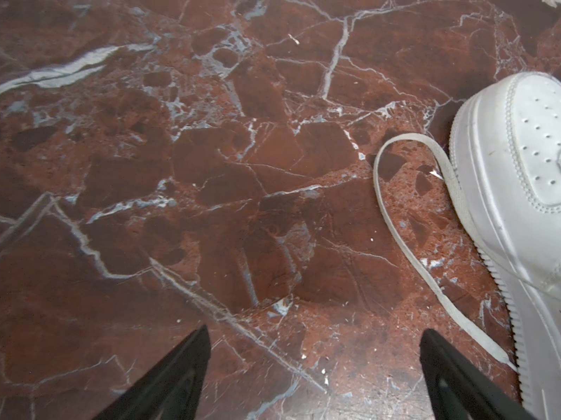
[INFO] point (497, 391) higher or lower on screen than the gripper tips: lower
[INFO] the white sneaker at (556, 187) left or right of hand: right
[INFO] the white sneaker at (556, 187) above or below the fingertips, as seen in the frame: above
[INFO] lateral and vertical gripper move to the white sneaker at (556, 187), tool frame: right 14 centimetres; up 4 centimetres
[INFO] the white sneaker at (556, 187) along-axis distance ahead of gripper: 6 centimetres
